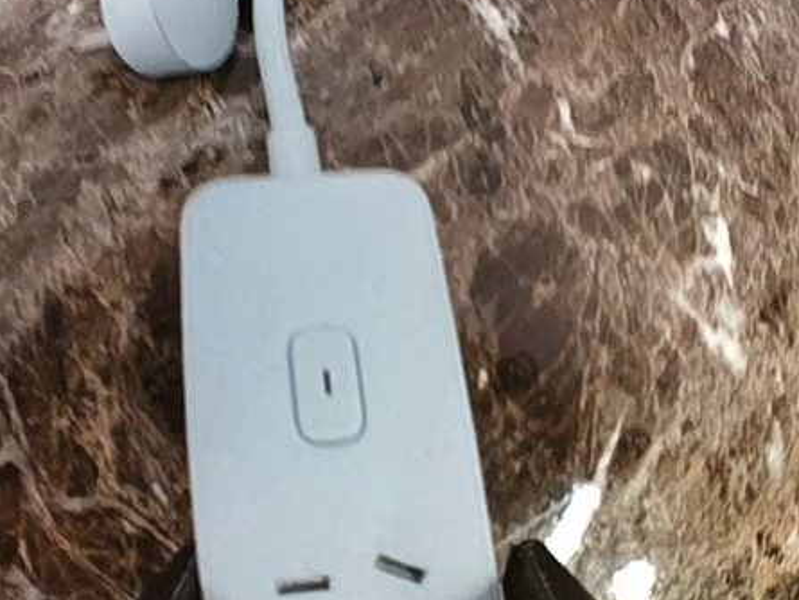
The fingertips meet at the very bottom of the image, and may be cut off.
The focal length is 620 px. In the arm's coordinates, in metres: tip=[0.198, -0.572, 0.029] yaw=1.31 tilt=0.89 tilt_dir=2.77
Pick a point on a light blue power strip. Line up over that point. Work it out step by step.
Light blue power strip: pixel (327, 408)
Spot straight below the gripper: (371, 575)
Gap right in the image ≈ -0.008 m
Gap up in the image ≈ 0.026 m
Image right, in the arm's axes = (cos(yaw), sin(yaw)) = (cos(1.31), sin(1.31)) = (0.258, 0.966)
Image up, in the arm's axes = (-sin(yaw), cos(yaw)) = (-0.966, 0.258)
Move = gap right * image right + gap up * image up = -0.008 * (0.258, 0.966) + 0.026 * (-0.966, 0.258) = (-0.027, -0.001) m
Goal = tip + move = (0.198, -0.572) + (-0.027, -0.001) = (0.171, -0.573) m
Length of the move = sqrt((-0.027)^2 + (-0.001)^2) = 0.027 m
Already lined up (within 0.02 m)? 0.027 >= 0.02, so no
